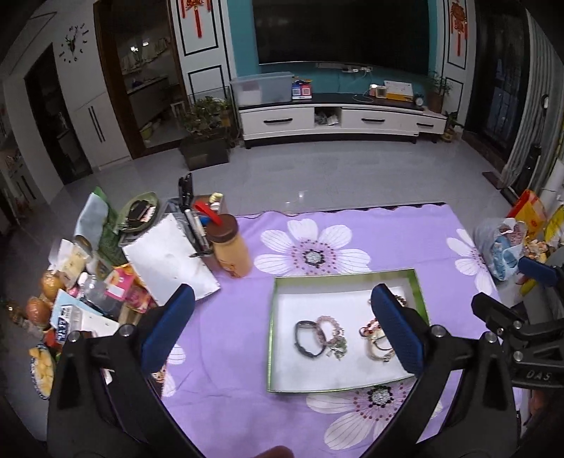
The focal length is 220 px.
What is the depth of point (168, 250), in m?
0.426
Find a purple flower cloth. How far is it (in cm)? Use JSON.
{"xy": [216, 395], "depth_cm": 28.5}
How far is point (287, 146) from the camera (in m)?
1.795
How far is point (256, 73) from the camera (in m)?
1.582
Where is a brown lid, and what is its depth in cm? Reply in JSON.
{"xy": [218, 234], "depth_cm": 37.6}
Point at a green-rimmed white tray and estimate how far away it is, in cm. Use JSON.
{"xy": [341, 298], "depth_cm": 40.9}
